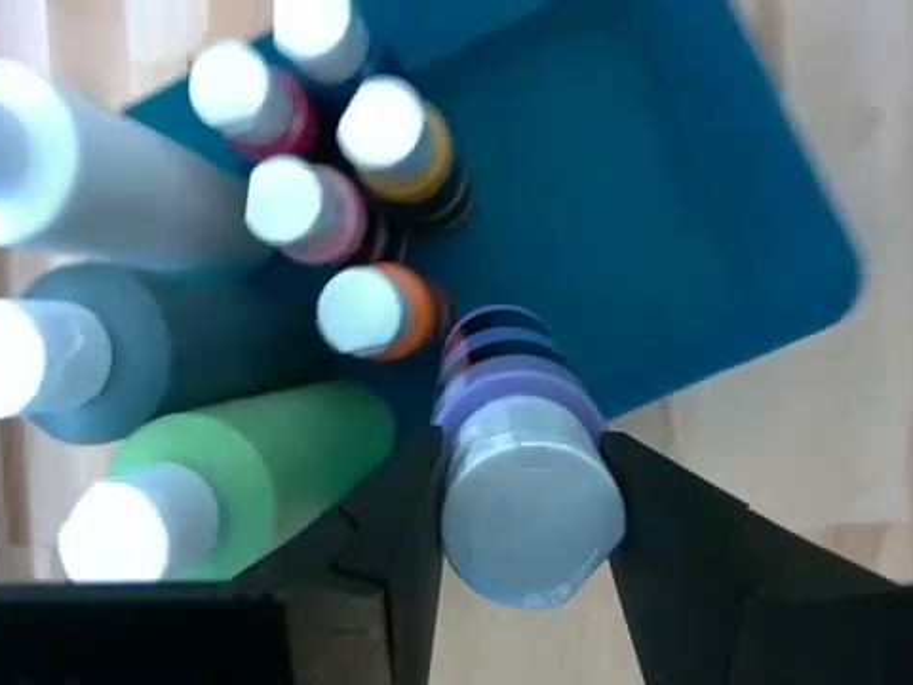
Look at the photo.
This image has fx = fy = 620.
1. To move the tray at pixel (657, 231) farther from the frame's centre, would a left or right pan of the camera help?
left
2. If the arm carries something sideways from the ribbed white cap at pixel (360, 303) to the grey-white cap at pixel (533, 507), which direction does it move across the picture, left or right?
right
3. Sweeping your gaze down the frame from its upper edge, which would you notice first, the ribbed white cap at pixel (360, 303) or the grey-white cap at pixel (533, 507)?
the ribbed white cap
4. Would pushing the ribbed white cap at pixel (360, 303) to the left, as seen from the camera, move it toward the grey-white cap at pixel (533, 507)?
no
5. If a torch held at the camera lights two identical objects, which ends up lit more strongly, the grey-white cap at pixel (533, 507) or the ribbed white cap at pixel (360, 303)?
the grey-white cap
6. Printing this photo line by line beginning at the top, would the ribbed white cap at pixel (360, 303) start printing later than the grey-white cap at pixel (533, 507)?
no
